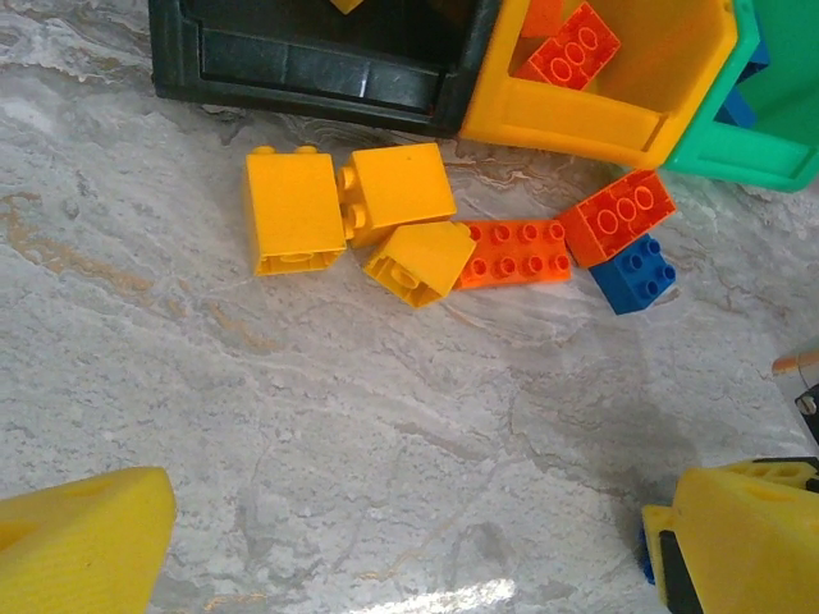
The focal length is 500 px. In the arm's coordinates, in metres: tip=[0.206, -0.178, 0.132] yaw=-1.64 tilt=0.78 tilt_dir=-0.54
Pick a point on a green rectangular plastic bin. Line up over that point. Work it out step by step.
Green rectangular plastic bin: at (772, 154)
Where the gripper would land: (302, 458)
Error right in the picture ≈ 0.252 m
Error up in the picture ≈ 0.164 m
Picture right, in the arm's axes = (cos(yaw), sin(yaw)) = (cos(-1.64), sin(-1.64)) = (-0.069, -0.998)
Picture up, in the arm's axes = (-sin(yaw), cos(yaw)) = (0.998, -0.069)
Move = error right * picture right + error up * picture up = 0.252 * (-0.069, -0.998) + 0.164 * (0.998, -0.069) = (0.146, -0.263) m
Target = tip + move = (0.206, -0.178) + (0.146, -0.263) = (0.352, -0.441) m
Length of the move = sqrt(0.146^2 + (-0.263)^2) = 0.301 m
Lined up before the move (within 0.02 m)? 0.301 >= 0.02, so no
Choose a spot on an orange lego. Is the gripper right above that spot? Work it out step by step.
Orange lego: at (612, 218)
Where the gripper would land: (302, 458)
Error right in the picture ≈ 0.148 m
Error up in the picture ≈ 0.116 m
Picture right, in the arm's axes = (cos(yaw), sin(yaw)) = (cos(-1.64), sin(-1.64)) = (-0.069, -0.998)
Picture up, in the arm's axes = (-sin(yaw), cos(yaw)) = (0.998, -0.069)
Move = error right * picture right + error up * picture up = 0.148 * (-0.069, -0.998) + 0.116 * (0.998, -0.069) = (0.106, -0.156) m
Target = tip + move = (0.206, -0.178) + (0.106, -0.156) = (0.312, -0.334) m
Length of the move = sqrt(0.106^2 + (-0.156)^2) = 0.189 m
Lined up (within 0.02 m)? 0.189 >= 0.02, so no
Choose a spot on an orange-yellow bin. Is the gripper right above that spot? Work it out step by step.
Orange-yellow bin: at (630, 118)
Where the gripper would land: (302, 458)
Error right in the picture ≈ 0.142 m
Error up in the picture ≈ 0.158 m
Picture right, in the arm's axes = (cos(yaw), sin(yaw)) = (cos(-1.64), sin(-1.64)) = (-0.069, -0.998)
Picture up, in the arm's axes = (-sin(yaw), cos(yaw)) = (0.998, -0.069)
Move = error right * picture right + error up * picture up = 0.142 * (-0.069, -0.998) + 0.158 * (0.998, -0.069) = (0.148, -0.153) m
Target = tip + move = (0.206, -0.178) + (0.148, -0.153) = (0.354, -0.331) m
Length of the move = sqrt(0.148^2 + (-0.153)^2) = 0.213 m
Lined up (within 0.02 m)? 0.213 >= 0.02, so no
